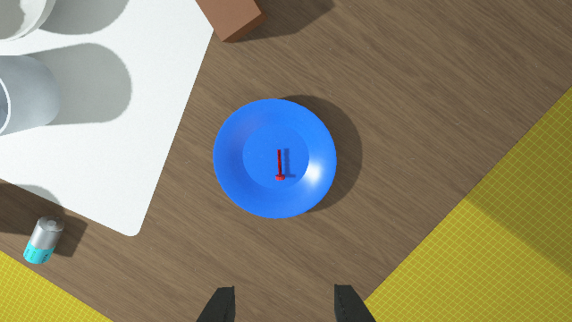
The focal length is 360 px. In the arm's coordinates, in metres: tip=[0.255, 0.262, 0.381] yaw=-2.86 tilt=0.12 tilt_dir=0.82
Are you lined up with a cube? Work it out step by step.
Cube: pixel (232, 17)
Going straight down, the gripper lands at: (308, 137)
Offset right in the picture ~ -0.077 m
Offset up in the picture ~ 0.136 m
Picture right, in the arm's axes = (cos(yaw), sin(yaw)) = (cos(-2.86), sin(-2.86)) = (-0.961, -0.278)
Picture up, in the arm's axes = (-sin(yaw), cos(yaw)) = (0.278, -0.961)
Move = offset right * picture right + offset up * picture up = -0.077 * (-0.961, -0.278) + 0.136 * (0.278, -0.961) = (0.112, -0.109) m
Target = tip + move = (0.255, 0.262) + (0.112, -0.109) = (0.367, 0.153) m
Length of the move = sqrt(0.112**2 + (-0.109)**2) = 0.156 m
Lined up (within 0.02 m)? 0.156 >= 0.02, so no
